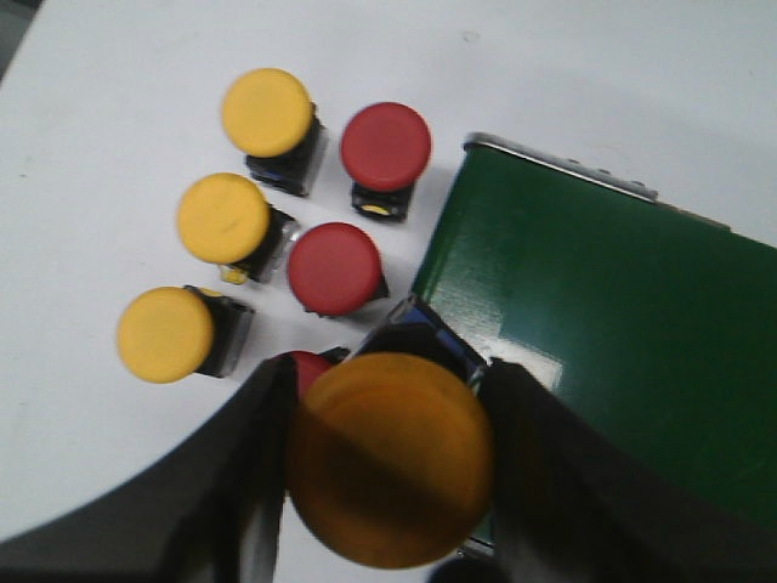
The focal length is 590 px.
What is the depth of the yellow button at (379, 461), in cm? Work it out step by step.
Real size: about 3.7 cm
Edge pixels: (287, 461), (492, 461)
Apparent size = 492 - 287 = 205 px
Distance = focal length * real size / apparent size = 590 * 3.7 / 205 = 10.6 cm
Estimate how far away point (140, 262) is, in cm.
31.9
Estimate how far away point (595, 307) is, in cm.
24.0
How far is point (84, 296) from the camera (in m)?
0.317
